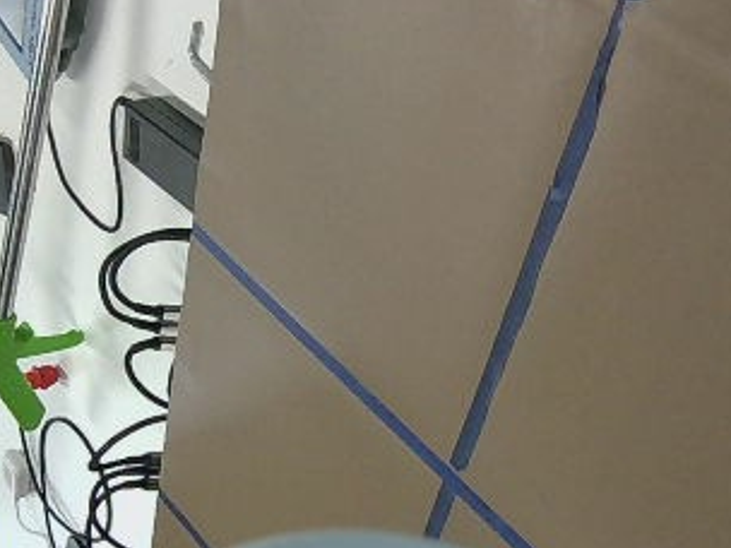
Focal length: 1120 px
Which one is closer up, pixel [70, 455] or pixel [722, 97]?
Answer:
Pixel [722, 97] is nearer the lens.
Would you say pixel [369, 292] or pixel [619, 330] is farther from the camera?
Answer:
It would be pixel [369, 292].
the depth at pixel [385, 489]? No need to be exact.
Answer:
Depth: 608 millimetres.
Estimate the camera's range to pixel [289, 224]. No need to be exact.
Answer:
Somewhere near 611 millimetres.
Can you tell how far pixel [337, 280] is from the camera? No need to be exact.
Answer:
That's 592 millimetres.
